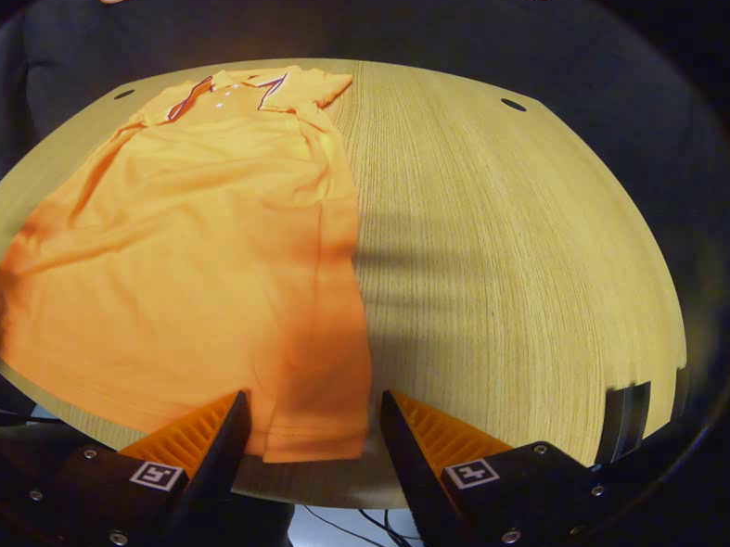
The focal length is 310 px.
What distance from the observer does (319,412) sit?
0.424 ft

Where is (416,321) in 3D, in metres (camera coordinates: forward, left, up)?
(0.168, -0.030, -0.031)

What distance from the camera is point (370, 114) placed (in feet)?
1.02

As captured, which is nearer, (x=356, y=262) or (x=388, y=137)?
(x=356, y=262)

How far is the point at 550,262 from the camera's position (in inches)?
8.31

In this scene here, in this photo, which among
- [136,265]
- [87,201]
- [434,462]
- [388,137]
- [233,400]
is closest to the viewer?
[434,462]

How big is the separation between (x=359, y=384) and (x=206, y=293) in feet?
0.33

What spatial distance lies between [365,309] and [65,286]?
0.21 metres

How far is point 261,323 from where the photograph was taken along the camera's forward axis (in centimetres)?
14.7

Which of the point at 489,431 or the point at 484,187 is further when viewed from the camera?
the point at 484,187

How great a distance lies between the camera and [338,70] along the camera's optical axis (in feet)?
1.41

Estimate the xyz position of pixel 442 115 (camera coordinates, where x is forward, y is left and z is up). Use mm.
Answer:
(338, -115, 236)

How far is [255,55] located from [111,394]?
738 mm

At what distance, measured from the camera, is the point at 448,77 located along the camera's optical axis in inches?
19.02

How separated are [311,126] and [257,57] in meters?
0.47

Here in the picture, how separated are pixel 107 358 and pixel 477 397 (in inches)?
8.42

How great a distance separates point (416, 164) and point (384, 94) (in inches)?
8.35

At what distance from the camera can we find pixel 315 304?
159 millimetres

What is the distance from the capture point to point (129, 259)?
15.2 cm

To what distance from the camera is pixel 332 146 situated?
0.24 metres

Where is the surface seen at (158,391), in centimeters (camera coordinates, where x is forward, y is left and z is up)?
(11.6, 10.5, -7.2)

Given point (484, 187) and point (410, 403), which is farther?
point (484, 187)

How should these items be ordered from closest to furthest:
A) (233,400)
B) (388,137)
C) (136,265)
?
1. (233,400)
2. (136,265)
3. (388,137)
